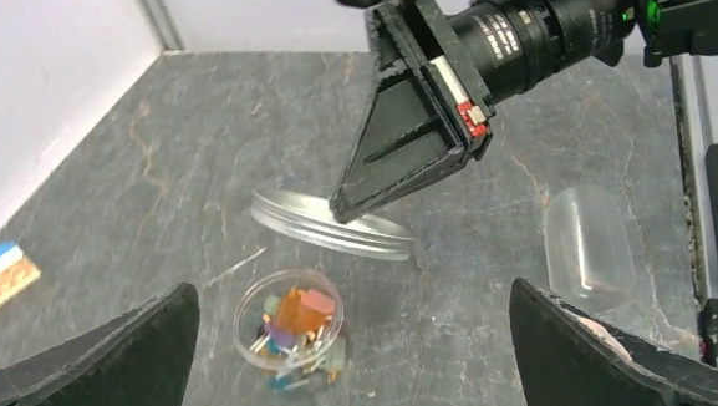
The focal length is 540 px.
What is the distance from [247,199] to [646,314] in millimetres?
387

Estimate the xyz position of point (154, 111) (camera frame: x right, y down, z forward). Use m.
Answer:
(-0.275, -0.122, 0.728)

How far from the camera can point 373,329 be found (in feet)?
1.43

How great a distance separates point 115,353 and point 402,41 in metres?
0.24

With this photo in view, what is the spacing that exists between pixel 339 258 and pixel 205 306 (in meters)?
0.13

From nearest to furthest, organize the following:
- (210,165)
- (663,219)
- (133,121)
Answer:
(663,219) < (210,165) < (133,121)

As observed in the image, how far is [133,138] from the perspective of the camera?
2.261ft

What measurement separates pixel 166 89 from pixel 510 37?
588mm

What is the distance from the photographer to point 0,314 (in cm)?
51.8

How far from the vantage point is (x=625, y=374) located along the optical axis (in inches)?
3.31

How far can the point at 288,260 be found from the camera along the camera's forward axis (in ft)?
1.65

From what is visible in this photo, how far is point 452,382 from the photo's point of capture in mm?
393

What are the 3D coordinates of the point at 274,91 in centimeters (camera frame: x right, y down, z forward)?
(-11.1, -14.5, 71.0)

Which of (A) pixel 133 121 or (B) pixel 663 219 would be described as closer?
(B) pixel 663 219

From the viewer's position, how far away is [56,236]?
0.58 metres

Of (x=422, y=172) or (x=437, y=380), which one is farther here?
(x=437, y=380)

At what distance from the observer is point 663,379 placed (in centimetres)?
8.0
